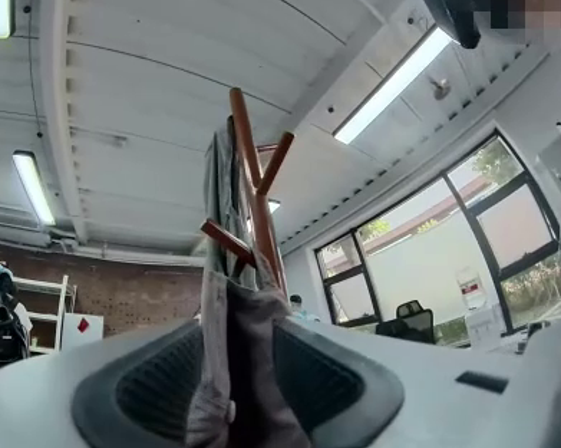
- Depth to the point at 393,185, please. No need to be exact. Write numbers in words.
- Three hundred twelve centimetres.
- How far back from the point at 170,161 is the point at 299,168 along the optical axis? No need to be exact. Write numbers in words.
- Sixty-four centimetres.
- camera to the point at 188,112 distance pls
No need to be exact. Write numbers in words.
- One hundred fifty-nine centimetres.
